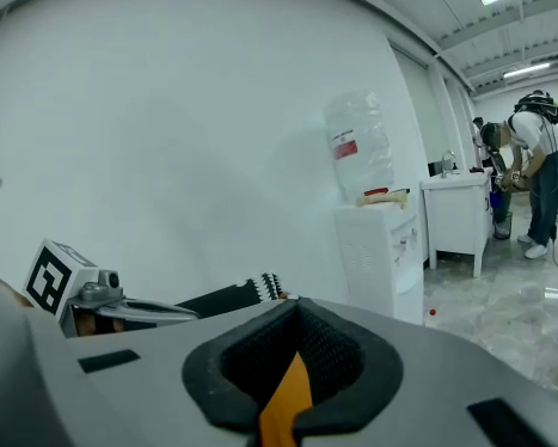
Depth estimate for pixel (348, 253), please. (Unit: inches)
33.4

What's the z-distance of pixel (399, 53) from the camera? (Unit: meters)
1.426

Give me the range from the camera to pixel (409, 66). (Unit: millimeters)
1507

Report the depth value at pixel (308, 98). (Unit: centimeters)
80.8

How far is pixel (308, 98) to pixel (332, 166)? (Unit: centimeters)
38.6

